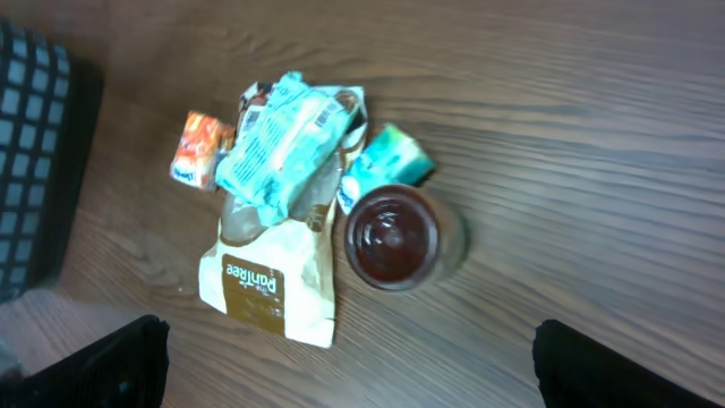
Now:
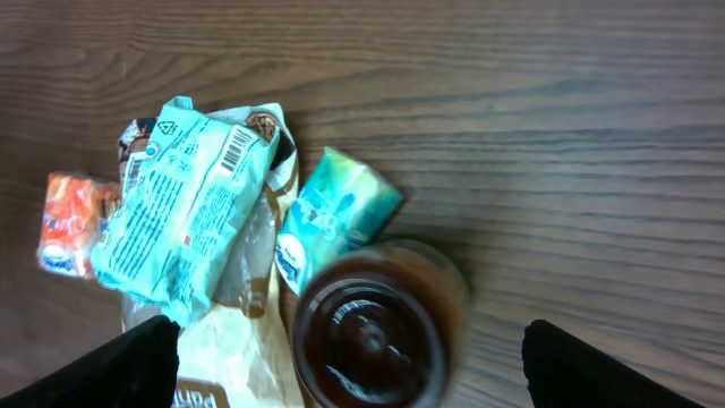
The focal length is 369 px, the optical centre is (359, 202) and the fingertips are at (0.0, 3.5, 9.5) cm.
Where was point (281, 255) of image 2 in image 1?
[342, 190]
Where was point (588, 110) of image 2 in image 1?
[577, 129]
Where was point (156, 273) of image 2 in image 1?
[257, 186]
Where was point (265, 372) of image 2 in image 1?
[313, 270]
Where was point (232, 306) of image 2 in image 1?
[300, 221]
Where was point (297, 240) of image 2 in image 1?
[356, 181]
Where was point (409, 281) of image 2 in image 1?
[422, 202]
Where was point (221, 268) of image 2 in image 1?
[299, 192]
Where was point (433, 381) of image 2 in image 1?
[425, 261]
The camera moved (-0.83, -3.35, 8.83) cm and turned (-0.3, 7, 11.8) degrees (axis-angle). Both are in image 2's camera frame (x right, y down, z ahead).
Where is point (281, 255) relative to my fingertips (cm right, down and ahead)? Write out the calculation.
Same point in image 1: (342, 190)
Lens distortion: small
Corrected for the turn = (342, 190) rotated by (0.3, -7, -11.8) degrees = (294, 196)
Shift in y = 196 - 255 = -59 px
Pixels from centre = 196 - 202 = -6 px
Depth = (focal length * move down - pixels from centre * move ahead) / shift = (369 * (-3.35) - (-6) * 8.83) / (-59) = (-1236.15 - (-52.98)) / (-59) = -1183.17 / (-59) = 20.1 cm
Right of the camera = (x - centre x) * depth / focal length = (281 - 359) * 20.1 / 369 = -4.2 cm
Down from the camera = (y - centre y) * depth / focal length = (255 - 202) * 20.1 / 369 = 2.9 cm
Offset = (right, down, depth) - fingertips = (-4.2, 2.9, 20.1) - (0.0, 3.5, 9.5) = (-4.2, -0.6, 10.6) cm
Between the fingers? no
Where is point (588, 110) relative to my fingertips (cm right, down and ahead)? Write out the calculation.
Same point in image 1: (577, 129)
Lens distortion: small
Corrected for the turn = (577, 129) rotated by (0.3, -7, -11.8) degrees = (502, 95)
Shift in x = 502 - 588 = -86 px
Pixels from centre = 502 - 359 = 143 px
Depth = (focal length * move right - pixels from centre * move ahead) / shift = (369 * (-0.83) - 143 * 8.83) / (-86) = (-306.27 - 1262.69) / (-86) = -1568.96 / (-86) = 18.2 cm
Right of the camera = (x - centre x) * depth / focal length = (588 - 359) * 18.2 / 369 = 11.3 cm
Down from the camera = (y - centre y) * depth / focal length = (110 - 202) * 18.2 / 369 = -4.5 cm
Offset = (right, down, depth) - fingertips = (11.3, -4.5, 18.2) - (0.0, 3.5, 9.5) = (11.3, -8.0, 8.7) cm
Between the fingers? no
